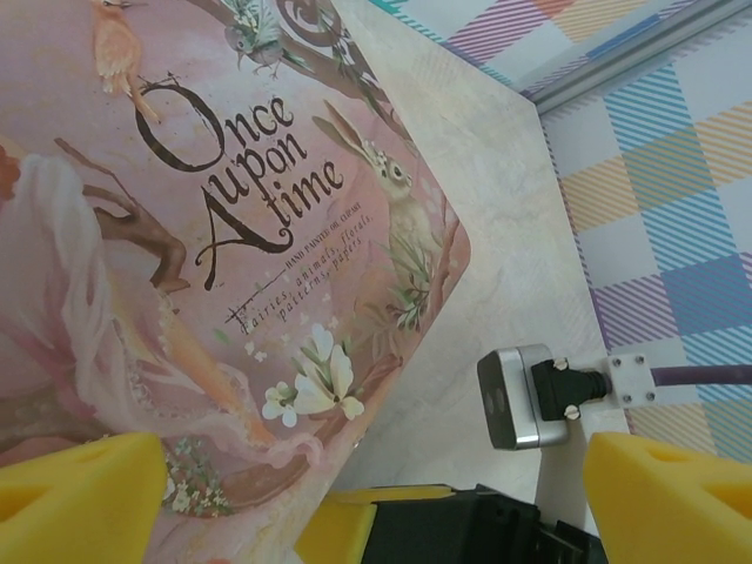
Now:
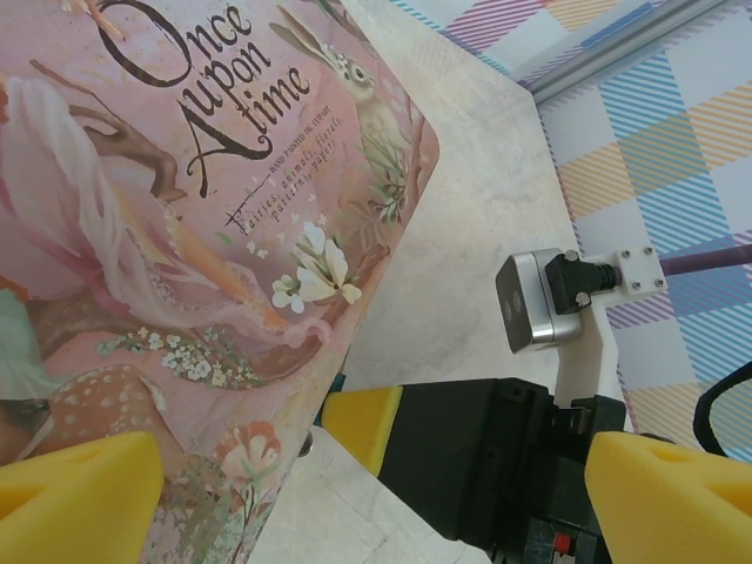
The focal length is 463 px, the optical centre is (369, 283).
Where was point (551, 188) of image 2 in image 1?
[554, 203]
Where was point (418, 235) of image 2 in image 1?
hidden
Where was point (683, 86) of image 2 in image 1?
[689, 100]
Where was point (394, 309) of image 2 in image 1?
hidden
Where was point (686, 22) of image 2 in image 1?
[695, 35]
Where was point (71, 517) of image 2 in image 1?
on the gripper
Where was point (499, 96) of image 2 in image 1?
[502, 110]
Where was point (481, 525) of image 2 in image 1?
out of view
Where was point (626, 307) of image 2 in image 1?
[629, 324]
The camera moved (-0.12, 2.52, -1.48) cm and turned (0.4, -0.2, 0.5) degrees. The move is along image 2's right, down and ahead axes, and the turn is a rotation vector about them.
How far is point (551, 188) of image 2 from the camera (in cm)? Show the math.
Match in image 1: (554, 203)
Lens distortion: small
With the camera's turn undone = (554, 203) rotated by (-0.4, 0.2, -0.5) degrees = (555, 205)
Disparity in y = 205 − 188 = 17 px
Pixels from centre = 205 − 283 = -78 px
Depth = (focal length × move down − pixels from centre × move ahead) / disparity = (463 × 2.52 − (-78) × (-1.48)) / 17 = (1166.76 − 115.44) / 17 = 1051.32 / 17 = 61.8 cm
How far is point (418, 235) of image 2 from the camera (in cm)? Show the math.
Match in image 1: hidden, so can't triangulate
Depth by eye ≈ 36.3 cm
